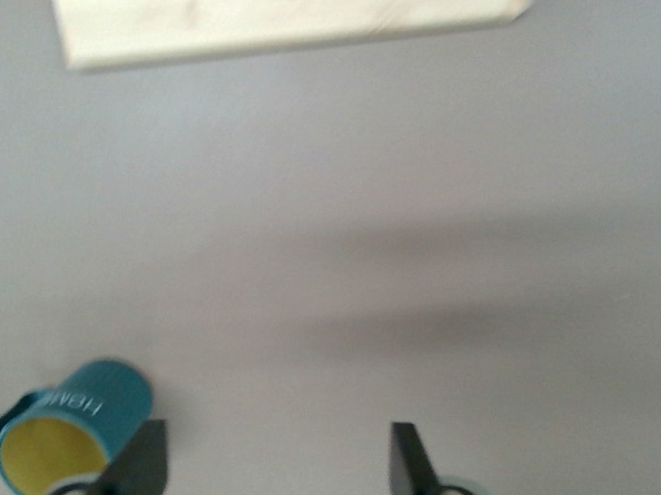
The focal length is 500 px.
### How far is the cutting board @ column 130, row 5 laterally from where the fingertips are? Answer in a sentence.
Relative to the jaws, the side-to-side position of the cutting board is 12.5 cm left.

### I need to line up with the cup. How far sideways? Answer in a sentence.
The lateral move that lines the hand up with the cup is 17.3 cm left.

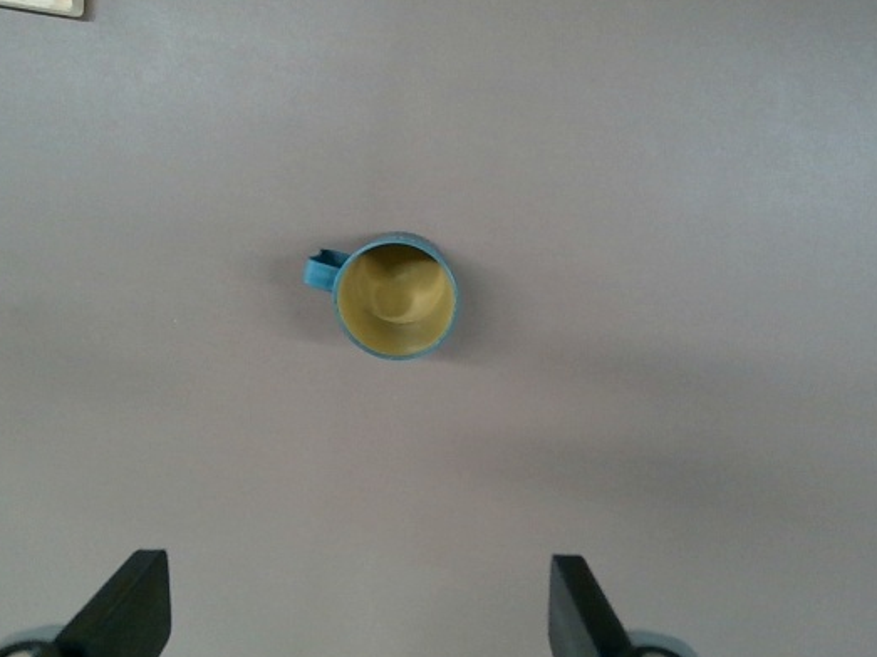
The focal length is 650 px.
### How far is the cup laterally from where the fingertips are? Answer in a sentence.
Relative to the jaws, the side-to-side position of the cup is 0.3 cm right.

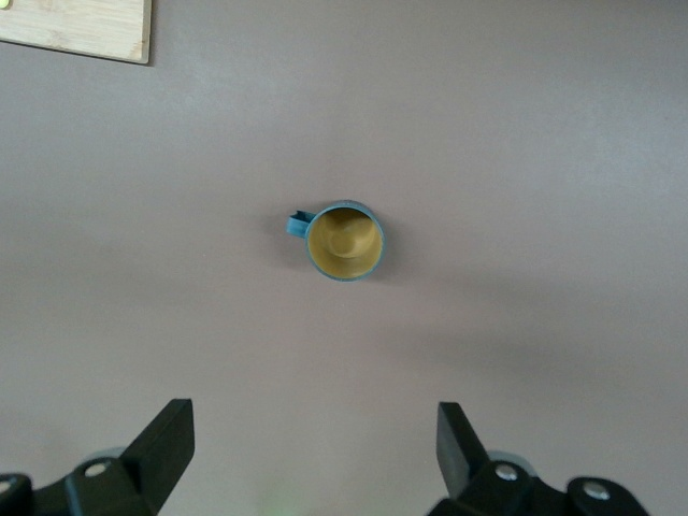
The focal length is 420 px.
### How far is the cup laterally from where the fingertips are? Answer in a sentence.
Relative to the jaws, the side-to-side position of the cup is 1.3 cm right.

